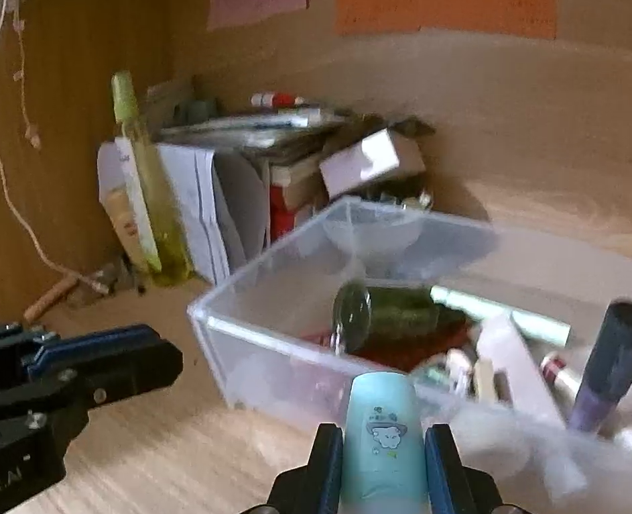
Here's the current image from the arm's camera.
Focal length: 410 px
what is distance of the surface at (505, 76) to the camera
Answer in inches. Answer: 12.2 in.
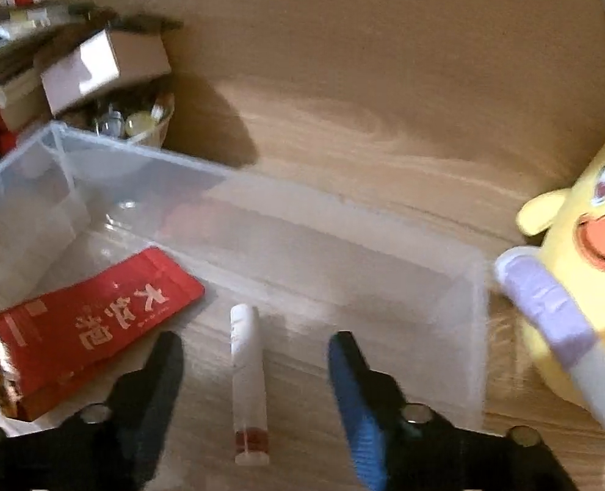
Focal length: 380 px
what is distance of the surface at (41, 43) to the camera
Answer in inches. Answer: 7.5 in.
